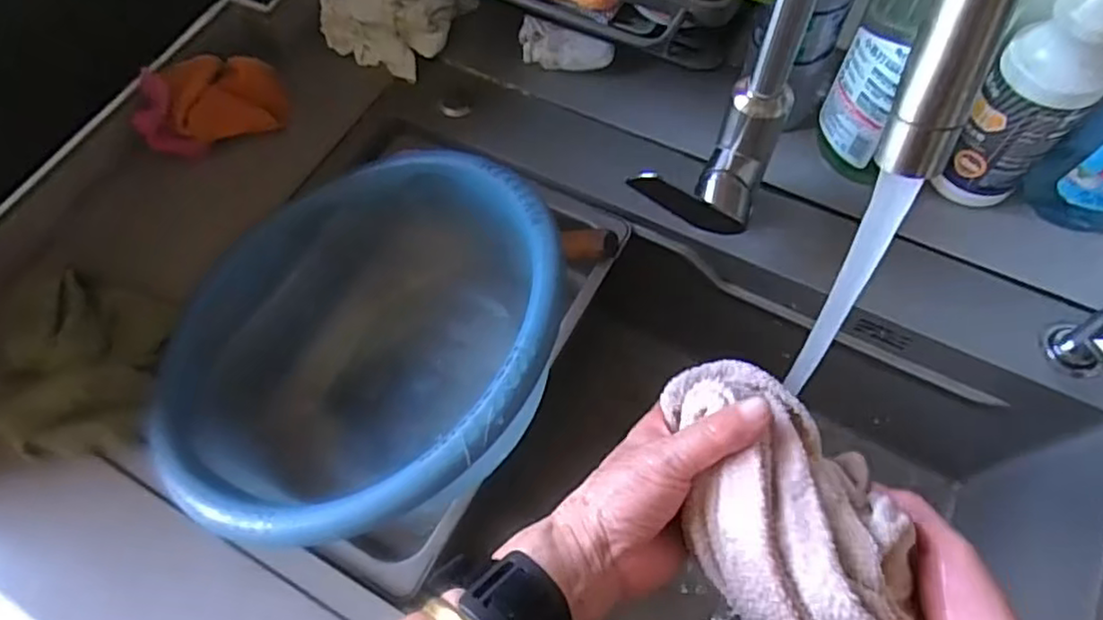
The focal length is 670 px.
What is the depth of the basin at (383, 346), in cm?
49.6
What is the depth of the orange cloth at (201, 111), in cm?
58.8
